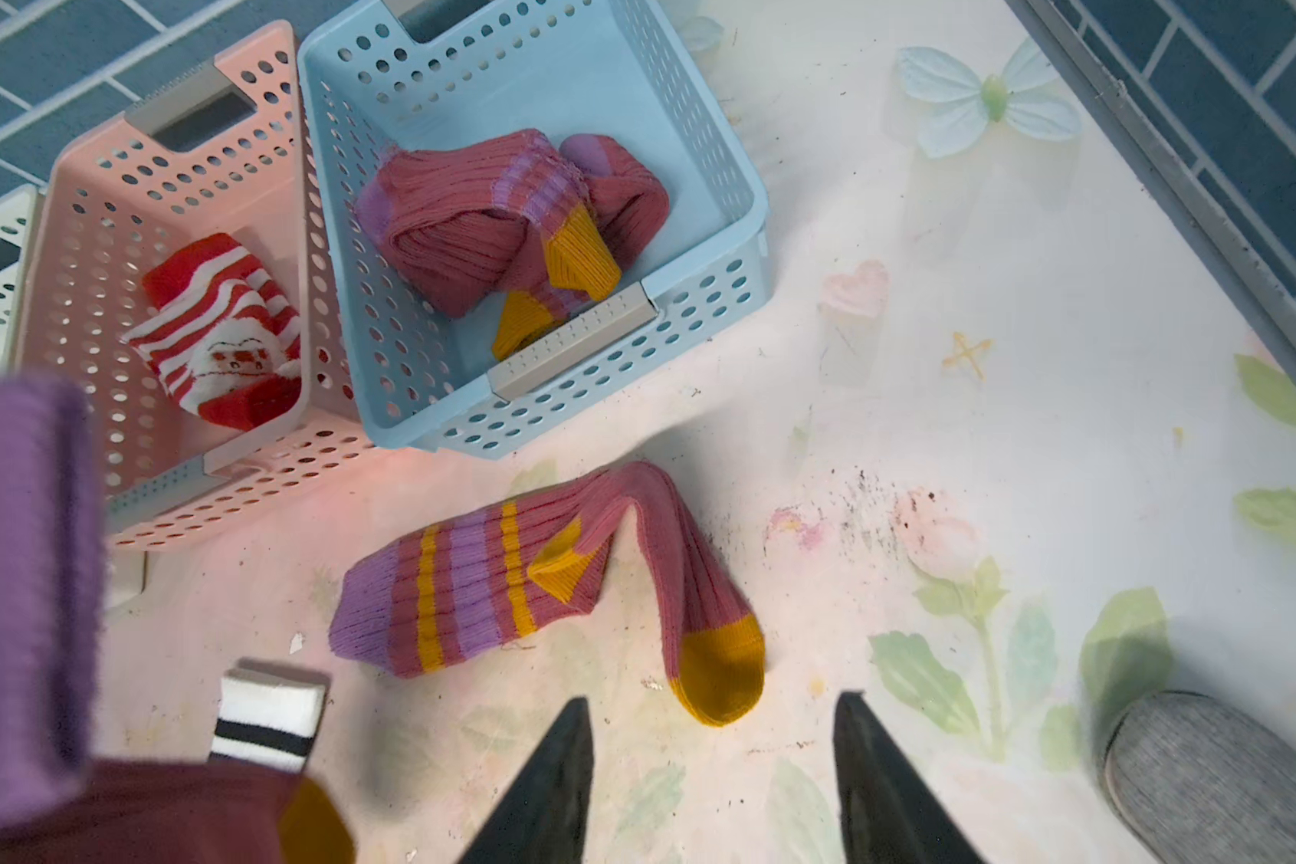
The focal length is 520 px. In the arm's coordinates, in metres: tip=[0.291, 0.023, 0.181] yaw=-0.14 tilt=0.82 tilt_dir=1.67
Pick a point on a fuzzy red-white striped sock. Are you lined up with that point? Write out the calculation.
Fuzzy red-white striped sock: pixel (220, 338)
Where the gripper would land, going straight down: (789, 650)
Gap right in the picture: about -0.334 m
Gap up in the picture: about 0.164 m
Picture right, in the arm's axes = (cos(yaw), sin(yaw)) = (cos(-0.14), sin(-0.14)) = (0.990, -0.140)
Picture up, in the arm's axes = (-sin(yaw), cos(yaw)) = (0.140, 0.990)
Move = gap right * picture right + gap up * picture up = -0.334 * (0.990, -0.140) + 0.164 * (0.140, 0.990) = (-0.308, 0.209) m
Target = tip + move = (0.291, 0.023) + (-0.308, 0.209) = (-0.017, 0.232) m
Length of the move = sqrt((-0.308)^2 + 0.209^2) = 0.372 m
Lined up (within 0.02 m)? 0.372 >= 0.02, so no
